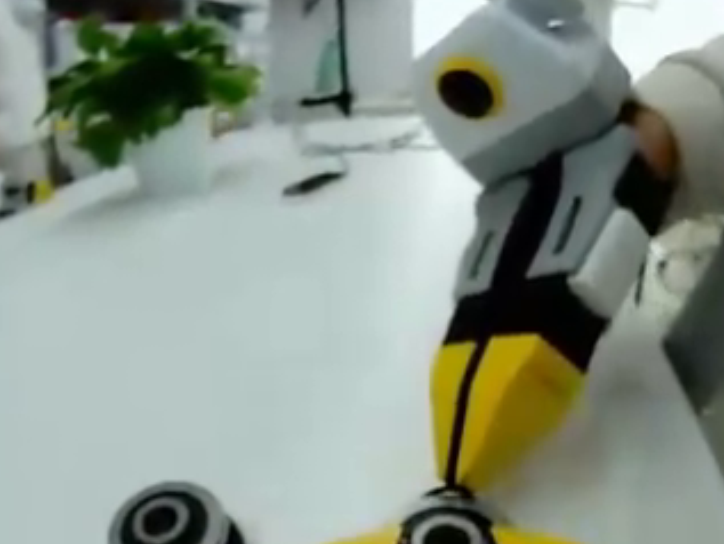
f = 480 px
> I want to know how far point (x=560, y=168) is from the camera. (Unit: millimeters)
160 mm.
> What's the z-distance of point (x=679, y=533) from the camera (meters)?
Roughly 0.117 m.
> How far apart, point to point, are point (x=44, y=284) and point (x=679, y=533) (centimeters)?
Straight line: 51.4 cm.
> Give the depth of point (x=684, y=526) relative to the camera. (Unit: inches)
Roughly 4.7 in from the viewpoint.
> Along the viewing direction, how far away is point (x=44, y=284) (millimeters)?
Estimated at 406 mm.
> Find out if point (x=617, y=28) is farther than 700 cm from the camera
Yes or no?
No
